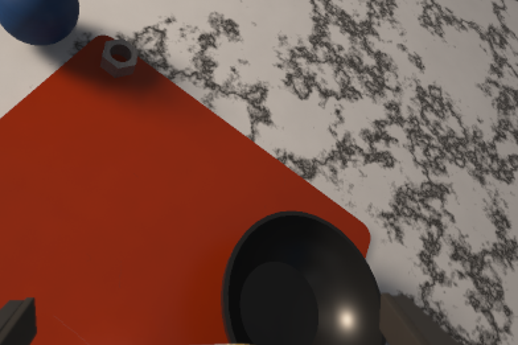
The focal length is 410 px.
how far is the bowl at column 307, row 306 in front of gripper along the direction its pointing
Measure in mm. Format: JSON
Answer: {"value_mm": 168}
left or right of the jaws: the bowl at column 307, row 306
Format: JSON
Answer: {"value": "right"}
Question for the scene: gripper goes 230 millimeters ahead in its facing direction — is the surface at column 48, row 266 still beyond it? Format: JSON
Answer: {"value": false}
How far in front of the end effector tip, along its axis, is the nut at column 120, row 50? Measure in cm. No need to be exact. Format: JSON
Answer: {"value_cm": 23}
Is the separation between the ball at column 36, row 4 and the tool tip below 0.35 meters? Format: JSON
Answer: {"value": true}
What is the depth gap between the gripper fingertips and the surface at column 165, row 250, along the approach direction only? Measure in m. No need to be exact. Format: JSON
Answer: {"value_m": 0.16}
